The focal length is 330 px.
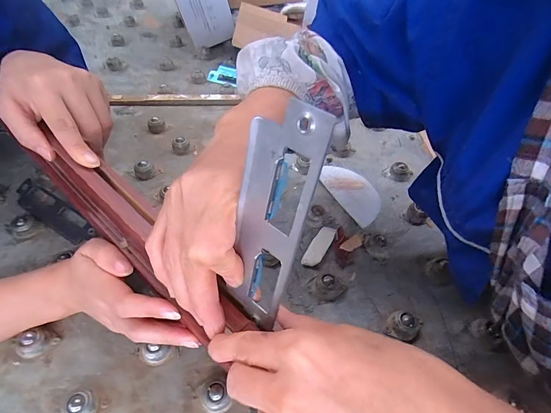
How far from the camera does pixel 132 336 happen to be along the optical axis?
0.852ft

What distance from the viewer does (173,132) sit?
21.12 inches

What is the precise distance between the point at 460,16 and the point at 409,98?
2.99 inches

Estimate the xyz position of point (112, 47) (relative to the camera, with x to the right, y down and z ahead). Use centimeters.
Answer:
(-35.0, -34.1, 70.7)

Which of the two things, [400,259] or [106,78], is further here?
[106,78]

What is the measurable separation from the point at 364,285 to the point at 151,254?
26.1 cm

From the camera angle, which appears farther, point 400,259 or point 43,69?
point 400,259

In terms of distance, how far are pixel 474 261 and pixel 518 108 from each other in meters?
0.111

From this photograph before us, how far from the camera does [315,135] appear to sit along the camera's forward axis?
131 mm

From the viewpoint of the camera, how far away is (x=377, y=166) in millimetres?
514

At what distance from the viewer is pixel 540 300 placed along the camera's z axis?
0.169 meters

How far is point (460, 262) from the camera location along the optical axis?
0.255 m

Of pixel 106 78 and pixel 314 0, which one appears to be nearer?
pixel 106 78

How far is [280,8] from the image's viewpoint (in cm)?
77.3

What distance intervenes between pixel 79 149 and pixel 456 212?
308 mm

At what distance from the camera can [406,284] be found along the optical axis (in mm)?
386

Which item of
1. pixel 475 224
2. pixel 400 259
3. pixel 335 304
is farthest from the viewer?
pixel 400 259

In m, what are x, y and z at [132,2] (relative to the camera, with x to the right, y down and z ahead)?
(-0.374, -0.532, 0.858)

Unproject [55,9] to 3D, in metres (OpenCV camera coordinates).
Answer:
(-0.553, -0.494, 0.825)

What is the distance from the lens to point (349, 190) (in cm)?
45.9

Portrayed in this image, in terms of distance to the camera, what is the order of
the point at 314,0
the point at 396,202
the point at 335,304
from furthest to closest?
1. the point at 314,0
2. the point at 396,202
3. the point at 335,304

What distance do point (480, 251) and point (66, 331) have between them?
0.385 meters

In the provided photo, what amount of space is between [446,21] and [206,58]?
1.814 ft
